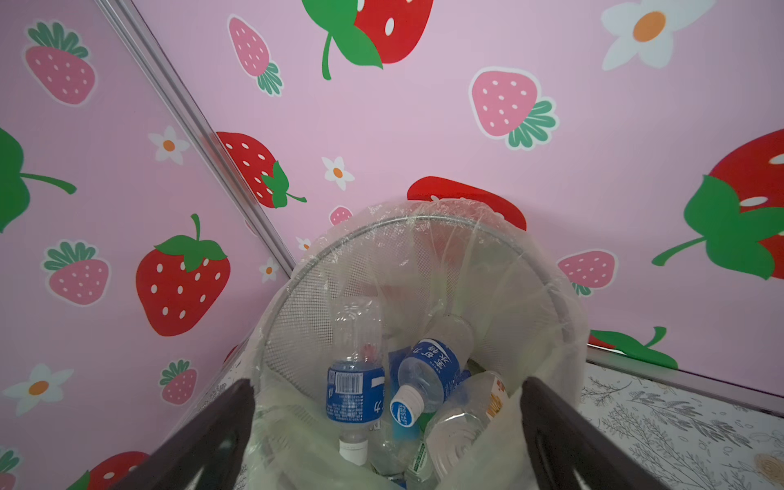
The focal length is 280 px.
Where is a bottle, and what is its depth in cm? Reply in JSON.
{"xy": [355, 375], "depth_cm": 27.1}
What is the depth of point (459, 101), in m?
0.31
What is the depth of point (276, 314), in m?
0.28
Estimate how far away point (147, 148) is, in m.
0.48
